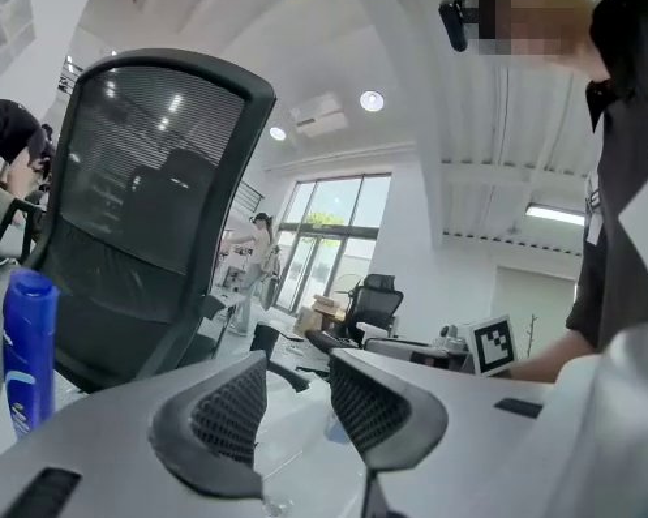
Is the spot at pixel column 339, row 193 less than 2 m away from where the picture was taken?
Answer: no
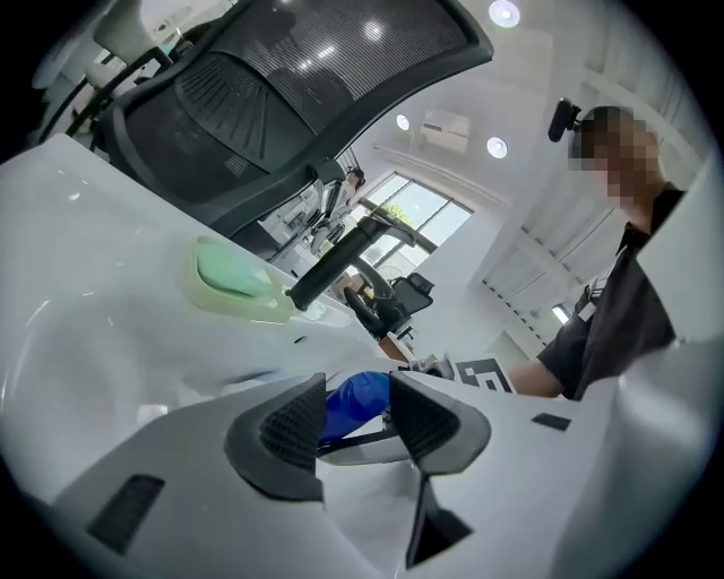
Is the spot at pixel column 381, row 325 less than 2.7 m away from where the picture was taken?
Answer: yes
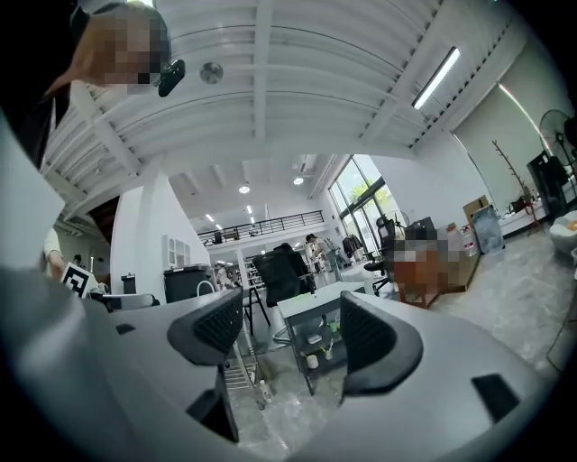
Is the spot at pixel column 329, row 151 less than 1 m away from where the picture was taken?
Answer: no
